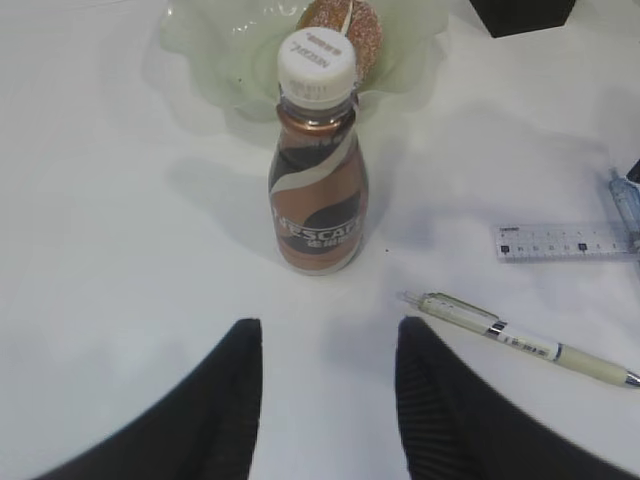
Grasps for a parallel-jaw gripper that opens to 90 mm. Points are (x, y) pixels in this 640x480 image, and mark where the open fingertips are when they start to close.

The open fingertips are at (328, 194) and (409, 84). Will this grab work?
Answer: No

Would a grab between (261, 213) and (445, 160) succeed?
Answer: No

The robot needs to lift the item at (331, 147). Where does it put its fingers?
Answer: [[251, 121], [384, 119]]

